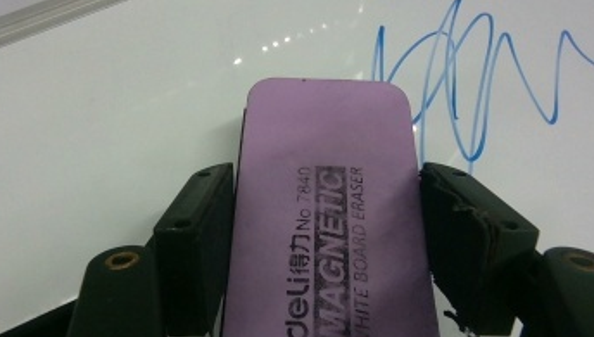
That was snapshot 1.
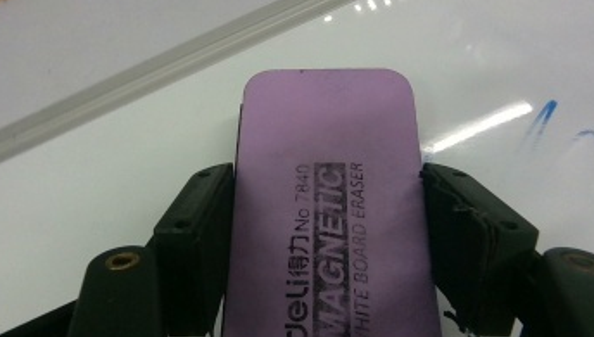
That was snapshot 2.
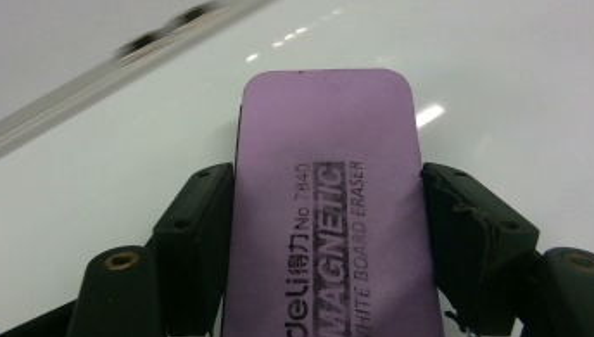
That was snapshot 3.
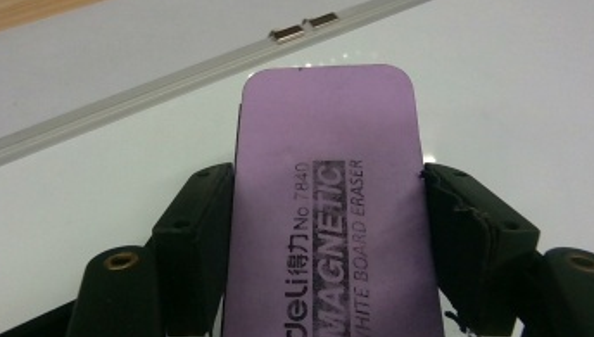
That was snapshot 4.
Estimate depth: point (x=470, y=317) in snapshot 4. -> It's 7.0 cm away.
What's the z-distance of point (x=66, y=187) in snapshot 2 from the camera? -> It's 15.5 cm away.
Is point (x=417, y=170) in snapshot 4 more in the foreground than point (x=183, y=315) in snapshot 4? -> No.
